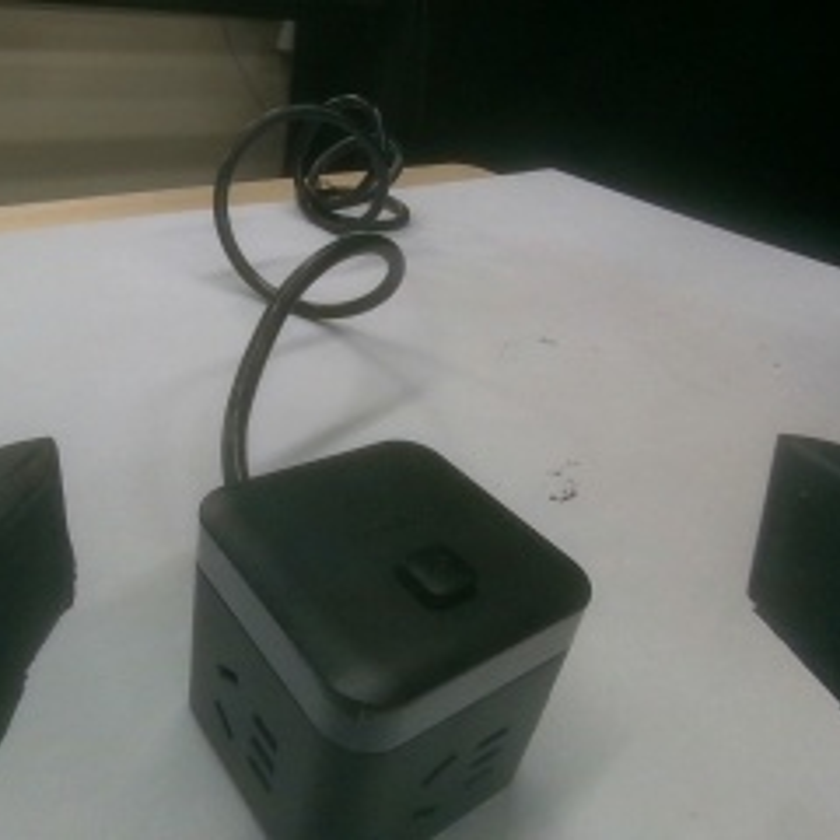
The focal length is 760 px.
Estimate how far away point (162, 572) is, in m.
0.21
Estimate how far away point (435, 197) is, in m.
0.56
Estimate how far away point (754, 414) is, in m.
0.34
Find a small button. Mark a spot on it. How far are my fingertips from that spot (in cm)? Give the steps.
Where the fingertips would meet: pixel (401, 470), depth ≈ 11.4 cm
Small button: pixel (435, 575), depth ≈ 13.4 cm
Forward = object depth - fingertip depth = 13.4 - 11.4 = 2.0 cm
Right of the fingertips ≈ 0.8 cm
Down from the fingertips ≈ 2.0 cm
Total distance = sqrt(forward^2 + right^2 + down^2) = sqrt(2.0^2 + 0.8^2 + 2.0^2) = 2.9 cm
